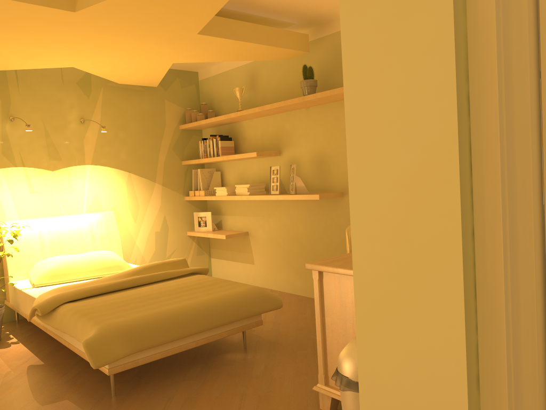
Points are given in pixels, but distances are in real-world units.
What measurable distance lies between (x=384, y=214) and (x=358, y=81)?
0.38 meters

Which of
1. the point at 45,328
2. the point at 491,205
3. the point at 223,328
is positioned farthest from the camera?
the point at 45,328

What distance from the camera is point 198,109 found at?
5483 mm

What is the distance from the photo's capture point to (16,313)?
162 inches

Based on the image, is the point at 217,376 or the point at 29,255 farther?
the point at 29,255

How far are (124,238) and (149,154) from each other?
93 centimetres

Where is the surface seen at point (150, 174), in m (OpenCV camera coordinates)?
(-1.32, -0.32, 5.09)

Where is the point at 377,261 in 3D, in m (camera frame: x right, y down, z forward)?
(0.29, 0.16, 1.33)

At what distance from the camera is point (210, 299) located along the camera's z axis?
2.87 metres

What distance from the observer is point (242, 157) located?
4507 mm

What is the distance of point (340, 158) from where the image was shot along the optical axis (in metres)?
3.99

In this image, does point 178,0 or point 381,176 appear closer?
point 381,176

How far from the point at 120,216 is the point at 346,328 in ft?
11.0

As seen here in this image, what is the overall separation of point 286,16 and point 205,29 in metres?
0.77

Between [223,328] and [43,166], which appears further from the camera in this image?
[43,166]

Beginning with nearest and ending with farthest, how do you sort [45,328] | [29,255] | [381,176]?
[381,176] < [45,328] < [29,255]

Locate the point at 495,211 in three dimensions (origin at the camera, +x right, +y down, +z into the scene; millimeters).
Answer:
(531, 15, 1130)

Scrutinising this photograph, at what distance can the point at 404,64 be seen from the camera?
3.98 feet

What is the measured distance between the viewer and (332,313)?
2218 millimetres

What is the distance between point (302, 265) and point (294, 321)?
2.70ft

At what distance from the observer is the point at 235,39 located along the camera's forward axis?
137 inches

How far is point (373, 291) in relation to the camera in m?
1.35

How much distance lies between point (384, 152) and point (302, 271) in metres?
3.27
